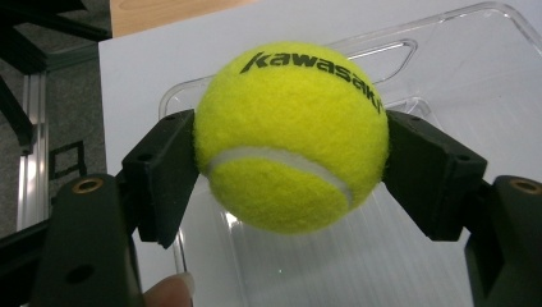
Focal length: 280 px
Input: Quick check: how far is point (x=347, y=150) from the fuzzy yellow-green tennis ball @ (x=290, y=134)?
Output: 18 mm.
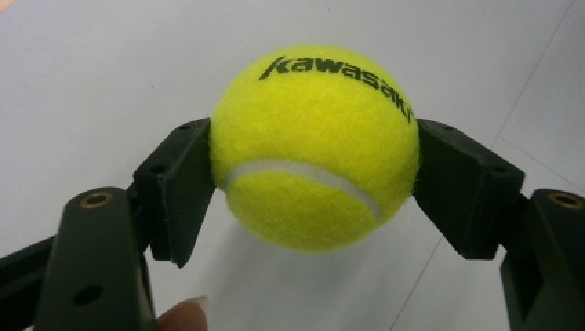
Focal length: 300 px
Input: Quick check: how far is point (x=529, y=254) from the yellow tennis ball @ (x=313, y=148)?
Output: 58 mm.
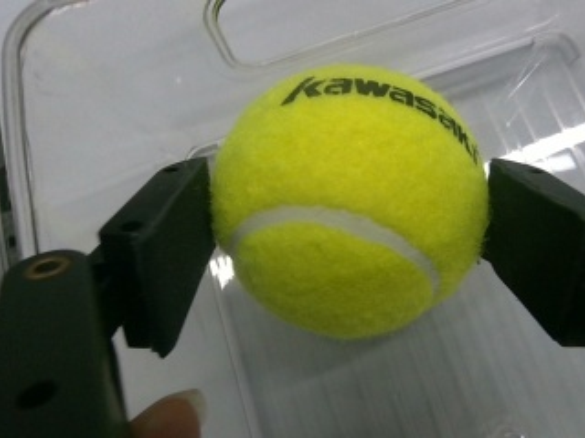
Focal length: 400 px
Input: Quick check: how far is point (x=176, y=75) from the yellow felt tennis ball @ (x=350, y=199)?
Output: 114 mm.
